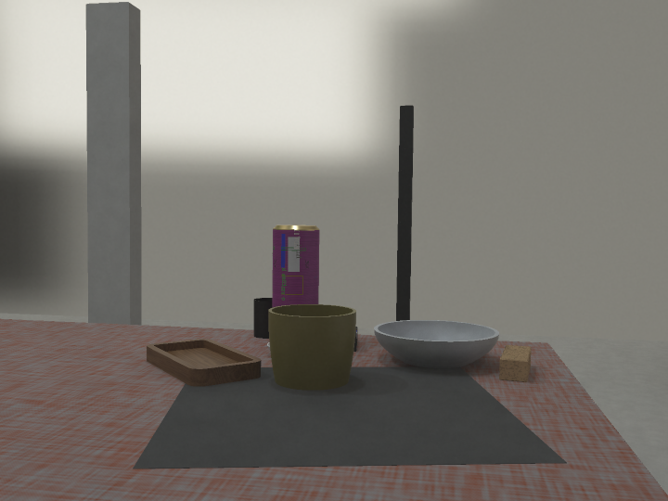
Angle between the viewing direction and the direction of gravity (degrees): 87
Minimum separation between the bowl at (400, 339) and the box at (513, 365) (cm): 1
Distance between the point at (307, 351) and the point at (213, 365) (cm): 11
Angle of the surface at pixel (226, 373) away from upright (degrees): 0
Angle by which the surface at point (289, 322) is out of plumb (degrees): 1
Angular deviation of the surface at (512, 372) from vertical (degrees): 0
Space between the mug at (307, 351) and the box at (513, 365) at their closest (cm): 13
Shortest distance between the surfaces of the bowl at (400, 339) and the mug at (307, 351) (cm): 5
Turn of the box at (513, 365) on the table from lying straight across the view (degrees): 71
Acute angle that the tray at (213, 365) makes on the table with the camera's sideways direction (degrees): 55
